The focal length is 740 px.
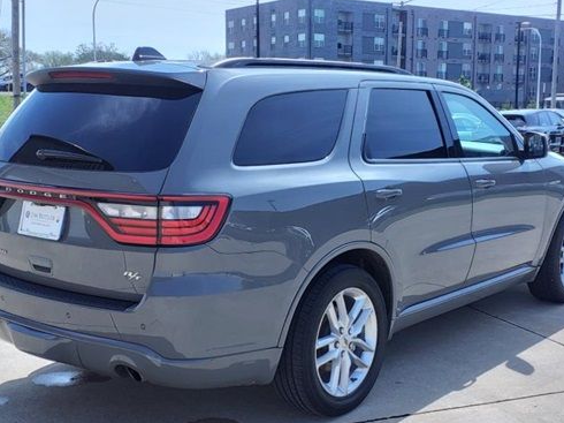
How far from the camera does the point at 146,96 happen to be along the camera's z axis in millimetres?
3502

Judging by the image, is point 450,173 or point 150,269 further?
point 450,173

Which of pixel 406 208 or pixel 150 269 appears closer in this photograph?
pixel 150 269

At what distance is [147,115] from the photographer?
343 centimetres

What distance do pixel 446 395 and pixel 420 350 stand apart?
2.55ft

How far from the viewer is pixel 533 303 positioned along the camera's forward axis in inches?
244

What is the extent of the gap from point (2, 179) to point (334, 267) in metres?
1.72

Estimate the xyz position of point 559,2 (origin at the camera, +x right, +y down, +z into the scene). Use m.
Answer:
(16.69, -12.51, 44.38)

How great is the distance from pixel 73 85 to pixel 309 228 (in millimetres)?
1401

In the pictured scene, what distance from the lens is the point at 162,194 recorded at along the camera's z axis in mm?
3168

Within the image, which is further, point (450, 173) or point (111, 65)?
point (450, 173)

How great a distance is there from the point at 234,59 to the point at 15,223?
1.36 meters

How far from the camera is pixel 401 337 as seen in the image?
5.30 metres

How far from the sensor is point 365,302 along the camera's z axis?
4038 mm

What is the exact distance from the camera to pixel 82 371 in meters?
4.55

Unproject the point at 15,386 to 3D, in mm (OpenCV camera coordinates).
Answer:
(-1546, 1015, 4308)

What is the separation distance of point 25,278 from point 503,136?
3.52 m

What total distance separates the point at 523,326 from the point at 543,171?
120 cm

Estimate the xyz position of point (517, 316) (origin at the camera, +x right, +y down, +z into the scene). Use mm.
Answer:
(1859, 827, 5813)

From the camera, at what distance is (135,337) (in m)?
3.25

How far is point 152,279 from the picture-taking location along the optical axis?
3197 millimetres

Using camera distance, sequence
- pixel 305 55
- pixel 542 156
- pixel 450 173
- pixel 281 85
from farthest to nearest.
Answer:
pixel 305 55 → pixel 542 156 → pixel 450 173 → pixel 281 85

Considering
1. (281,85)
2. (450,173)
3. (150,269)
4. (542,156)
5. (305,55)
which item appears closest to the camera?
(150,269)
